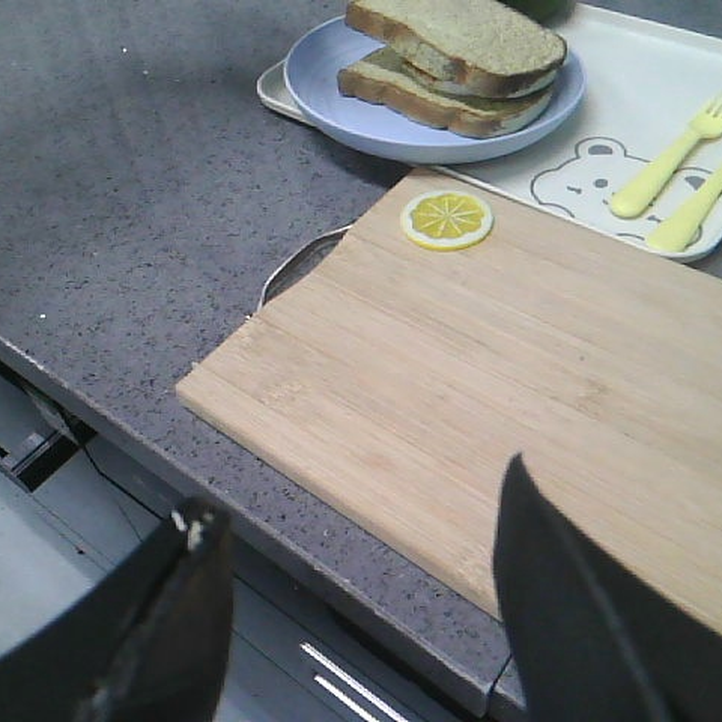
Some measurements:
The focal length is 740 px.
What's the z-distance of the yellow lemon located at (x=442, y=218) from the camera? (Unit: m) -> 0.473 meters
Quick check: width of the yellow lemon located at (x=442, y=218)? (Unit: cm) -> 5.8 centimeters
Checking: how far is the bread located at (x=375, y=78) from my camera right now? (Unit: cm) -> 56.0 centimeters
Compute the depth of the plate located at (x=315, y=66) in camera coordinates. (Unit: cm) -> 59.0 centimeters
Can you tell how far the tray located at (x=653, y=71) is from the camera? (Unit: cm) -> 59.3 centimeters
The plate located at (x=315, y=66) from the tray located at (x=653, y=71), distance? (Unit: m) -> 0.269 meters
